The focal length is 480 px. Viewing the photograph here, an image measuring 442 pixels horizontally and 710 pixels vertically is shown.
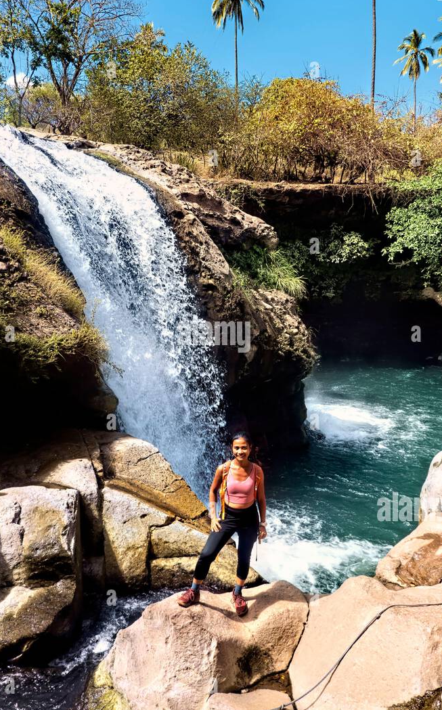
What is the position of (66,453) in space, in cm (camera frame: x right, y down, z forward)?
(-227, 145, 692)

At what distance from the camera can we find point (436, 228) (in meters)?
17.8

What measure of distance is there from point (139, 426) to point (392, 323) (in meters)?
15.3

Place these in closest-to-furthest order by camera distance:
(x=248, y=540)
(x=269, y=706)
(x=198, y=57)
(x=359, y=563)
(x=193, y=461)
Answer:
1. (x=269, y=706)
2. (x=248, y=540)
3. (x=359, y=563)
4. (x=193, y=461)
5. (x=198, y=57)

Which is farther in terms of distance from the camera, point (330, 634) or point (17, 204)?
point (17, 204)

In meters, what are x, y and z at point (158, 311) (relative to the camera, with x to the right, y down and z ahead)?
(-1.30, -0.91, 9.92)

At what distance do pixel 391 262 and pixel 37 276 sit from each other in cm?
1494

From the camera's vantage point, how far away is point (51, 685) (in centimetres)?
480

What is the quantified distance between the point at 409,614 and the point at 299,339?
28.0ft

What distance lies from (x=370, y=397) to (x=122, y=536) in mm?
12012

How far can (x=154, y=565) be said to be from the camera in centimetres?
628

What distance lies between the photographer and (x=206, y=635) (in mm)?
4232

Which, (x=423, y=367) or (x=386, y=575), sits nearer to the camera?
(x=386, y=575)

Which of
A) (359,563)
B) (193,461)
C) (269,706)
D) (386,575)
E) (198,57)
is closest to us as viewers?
(269,706)

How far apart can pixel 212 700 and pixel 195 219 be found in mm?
9270

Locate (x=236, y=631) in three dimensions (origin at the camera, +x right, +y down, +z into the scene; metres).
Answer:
(0.15, 2.65, 4.50)

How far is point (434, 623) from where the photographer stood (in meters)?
3.83

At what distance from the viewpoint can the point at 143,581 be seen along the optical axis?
6227 mm

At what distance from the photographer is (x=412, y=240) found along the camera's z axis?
18.1 m

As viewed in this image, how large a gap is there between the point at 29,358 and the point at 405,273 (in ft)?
54.6

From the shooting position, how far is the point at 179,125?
18221 mm

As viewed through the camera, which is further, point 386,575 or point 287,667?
point 386,575

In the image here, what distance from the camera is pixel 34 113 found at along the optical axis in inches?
1254
